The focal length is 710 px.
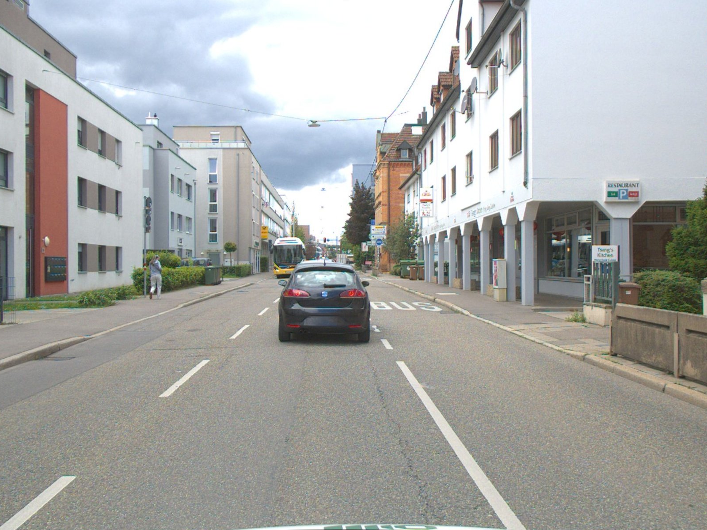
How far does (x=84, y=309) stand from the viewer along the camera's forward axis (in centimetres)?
2162

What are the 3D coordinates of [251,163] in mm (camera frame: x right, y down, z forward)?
(-10261, -9759, 71503)

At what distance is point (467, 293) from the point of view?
28.8m

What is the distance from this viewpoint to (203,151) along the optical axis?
6915cm

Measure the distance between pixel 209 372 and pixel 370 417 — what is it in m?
3.43

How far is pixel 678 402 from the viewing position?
805cm

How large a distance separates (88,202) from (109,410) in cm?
2997

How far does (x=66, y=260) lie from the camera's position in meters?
31.9

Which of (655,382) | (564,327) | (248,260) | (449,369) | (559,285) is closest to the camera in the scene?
(655,382)

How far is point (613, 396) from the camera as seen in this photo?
8343 millimetres

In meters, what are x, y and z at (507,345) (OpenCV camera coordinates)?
(2.84, 1.41, 13.25)

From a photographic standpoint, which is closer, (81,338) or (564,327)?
(81,338)

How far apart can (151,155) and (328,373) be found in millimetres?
46397

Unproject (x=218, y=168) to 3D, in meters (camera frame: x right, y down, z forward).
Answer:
(-13.11, -8.92, 69.26)

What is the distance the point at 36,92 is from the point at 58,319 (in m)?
14.9

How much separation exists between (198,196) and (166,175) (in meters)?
15.8

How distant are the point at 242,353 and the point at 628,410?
6331 millimetres

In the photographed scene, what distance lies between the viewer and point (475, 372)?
9994 millimetres

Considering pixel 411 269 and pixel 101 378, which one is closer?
pixel 101 378

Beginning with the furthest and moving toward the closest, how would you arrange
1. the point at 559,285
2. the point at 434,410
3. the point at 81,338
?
the point at 559,285 → the point at 81,338 → the point at 434,410

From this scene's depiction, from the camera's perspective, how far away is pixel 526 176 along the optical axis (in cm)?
2203

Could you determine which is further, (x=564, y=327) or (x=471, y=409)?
(x=564, y=327)

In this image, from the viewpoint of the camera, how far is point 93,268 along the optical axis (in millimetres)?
35802
